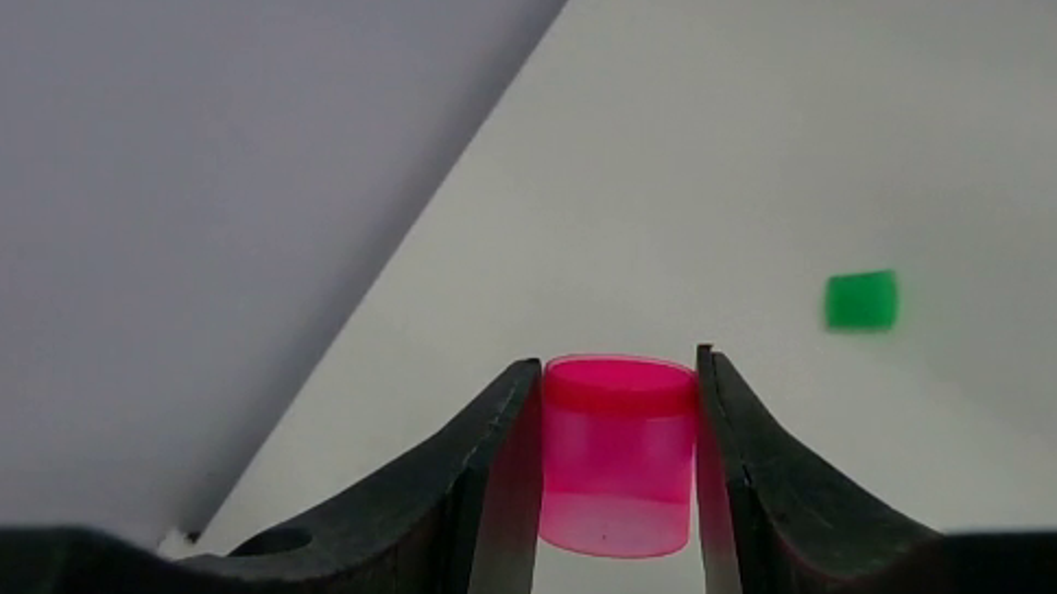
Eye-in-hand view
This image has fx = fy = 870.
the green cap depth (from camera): 0.394 m
